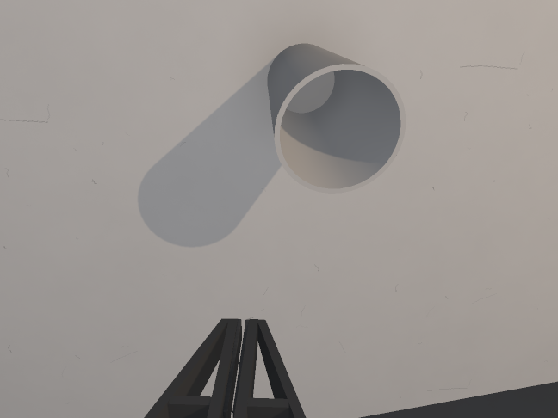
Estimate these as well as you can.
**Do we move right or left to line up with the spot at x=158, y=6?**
left

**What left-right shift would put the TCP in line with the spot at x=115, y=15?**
109 mm to the left

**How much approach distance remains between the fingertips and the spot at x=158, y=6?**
286 mm

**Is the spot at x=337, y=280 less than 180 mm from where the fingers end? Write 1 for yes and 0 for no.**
0

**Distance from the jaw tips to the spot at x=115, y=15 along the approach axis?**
281 mm

